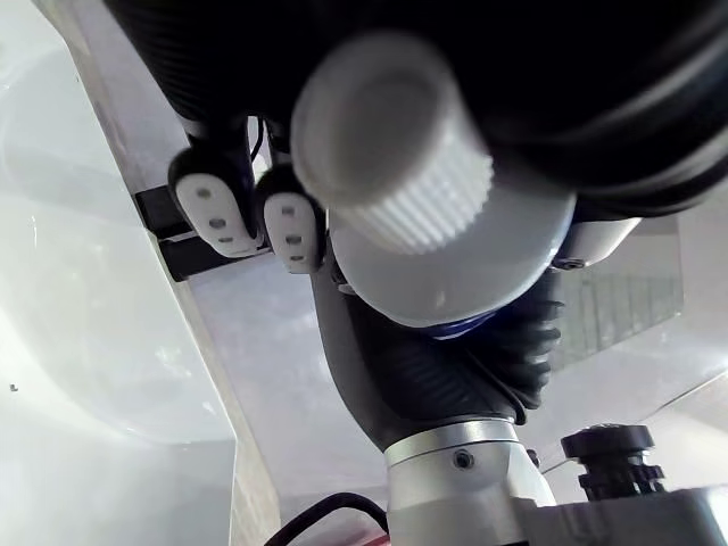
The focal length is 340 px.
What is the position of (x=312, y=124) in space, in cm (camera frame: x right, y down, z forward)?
(-1.2, -3.2, 6.7)

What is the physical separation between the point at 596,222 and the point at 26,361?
1.341ft

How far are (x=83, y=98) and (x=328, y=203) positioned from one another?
1.208 ft

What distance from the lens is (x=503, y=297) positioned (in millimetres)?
84

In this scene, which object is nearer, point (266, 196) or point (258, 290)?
point (266, 196)

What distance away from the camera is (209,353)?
1.427 ft

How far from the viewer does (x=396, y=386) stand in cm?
14.4

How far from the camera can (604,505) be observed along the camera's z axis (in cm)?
11.9

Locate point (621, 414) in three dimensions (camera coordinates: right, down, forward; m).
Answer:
(0.548, 0.280, 0.742)

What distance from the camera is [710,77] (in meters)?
0.057

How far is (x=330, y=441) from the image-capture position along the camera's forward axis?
0.525m

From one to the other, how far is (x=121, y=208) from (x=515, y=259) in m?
0.363

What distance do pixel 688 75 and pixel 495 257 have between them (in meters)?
0.045

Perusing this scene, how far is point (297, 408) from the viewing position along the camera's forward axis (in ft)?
1.654

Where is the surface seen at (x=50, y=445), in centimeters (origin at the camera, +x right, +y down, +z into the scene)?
(-26.4, 13.1, 27.9)

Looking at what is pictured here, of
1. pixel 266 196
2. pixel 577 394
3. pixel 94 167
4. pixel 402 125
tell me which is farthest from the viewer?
pixel 577 394

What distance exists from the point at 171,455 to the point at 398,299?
0.355 metres

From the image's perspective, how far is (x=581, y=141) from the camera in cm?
6.0

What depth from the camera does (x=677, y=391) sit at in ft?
2.637

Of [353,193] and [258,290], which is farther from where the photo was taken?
[258,290]

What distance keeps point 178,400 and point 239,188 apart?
325 mm

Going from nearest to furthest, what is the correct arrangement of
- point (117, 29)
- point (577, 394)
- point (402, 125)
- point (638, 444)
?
point (402, 125) → point (638, 444) → point (117, 29) → point (577, 394)

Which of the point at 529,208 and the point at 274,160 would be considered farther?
the point at 274,160
